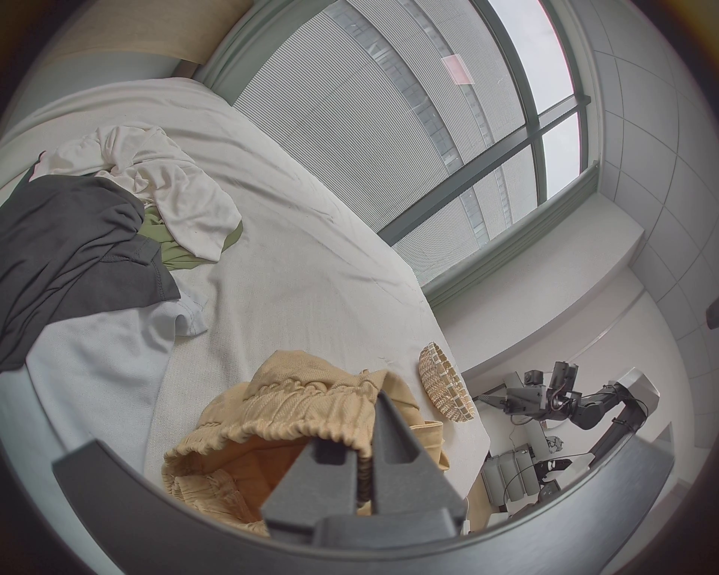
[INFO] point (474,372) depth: 72.3 in
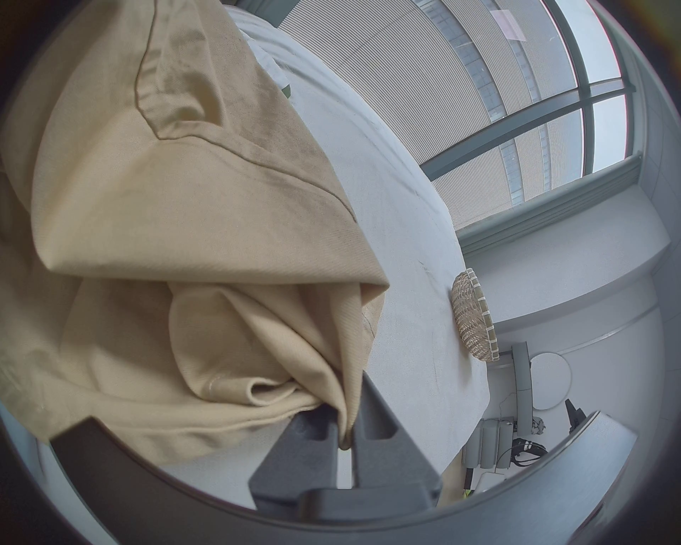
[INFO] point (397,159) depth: 23.4 in
